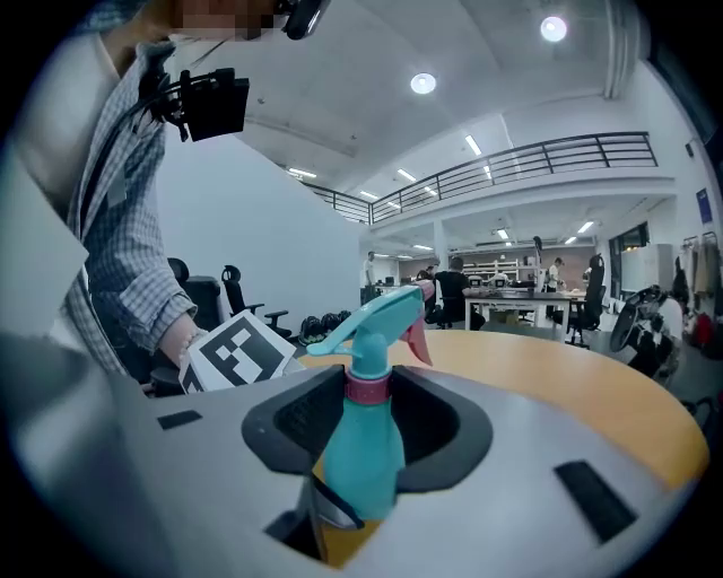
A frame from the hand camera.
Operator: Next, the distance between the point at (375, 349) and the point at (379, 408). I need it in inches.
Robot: Roughly 1.7 in.
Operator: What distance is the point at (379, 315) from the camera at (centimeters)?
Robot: Around 10.1 cm.
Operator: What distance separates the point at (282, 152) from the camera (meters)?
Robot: I'd estimate 3.782 m.
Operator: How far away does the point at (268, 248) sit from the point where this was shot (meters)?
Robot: Roughly 2.230 m.
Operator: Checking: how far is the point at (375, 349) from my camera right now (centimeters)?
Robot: Depth: 9.8 cm.
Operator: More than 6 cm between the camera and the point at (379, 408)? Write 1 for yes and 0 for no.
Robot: 1
